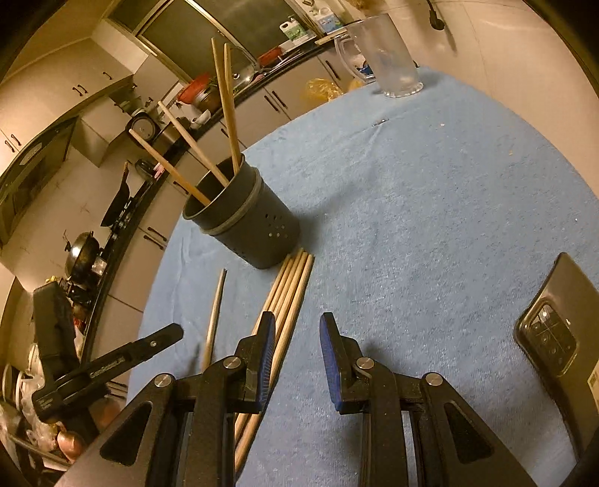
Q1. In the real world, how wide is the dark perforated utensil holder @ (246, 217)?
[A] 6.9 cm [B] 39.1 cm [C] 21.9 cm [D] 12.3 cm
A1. A

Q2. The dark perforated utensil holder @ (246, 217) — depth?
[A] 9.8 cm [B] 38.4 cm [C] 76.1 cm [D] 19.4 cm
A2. D

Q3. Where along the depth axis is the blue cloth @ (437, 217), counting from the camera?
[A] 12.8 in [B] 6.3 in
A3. B

